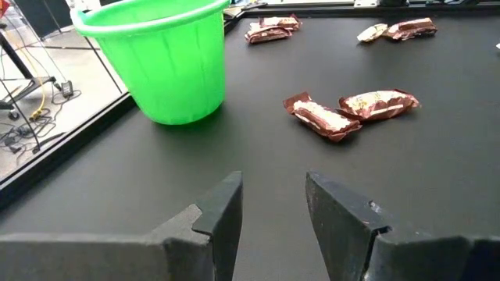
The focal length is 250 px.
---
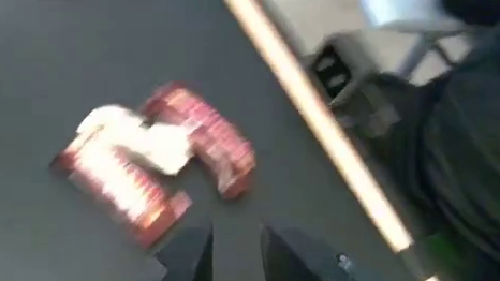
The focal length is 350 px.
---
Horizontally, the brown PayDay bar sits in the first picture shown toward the right.
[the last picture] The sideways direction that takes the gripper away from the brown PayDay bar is right.
